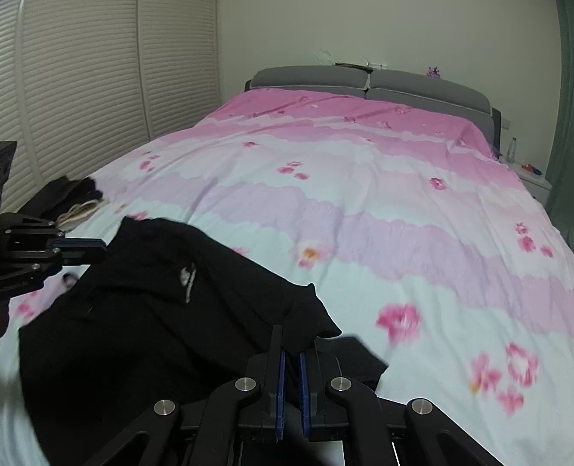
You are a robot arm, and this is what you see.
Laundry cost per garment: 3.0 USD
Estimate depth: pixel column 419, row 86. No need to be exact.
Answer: 1.4 metres
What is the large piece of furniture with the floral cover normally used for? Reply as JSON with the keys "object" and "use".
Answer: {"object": "bed", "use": "sleeping and resting"}
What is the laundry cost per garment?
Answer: 3.0 USD
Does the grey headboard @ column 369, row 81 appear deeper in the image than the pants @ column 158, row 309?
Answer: yes
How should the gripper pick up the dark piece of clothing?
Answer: Pinch a raised fold of the fabric gently and lift slowly so the bedding isn't pulled along with it.
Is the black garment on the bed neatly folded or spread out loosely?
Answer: It is spread out loosely, with some creases and bunched parts.
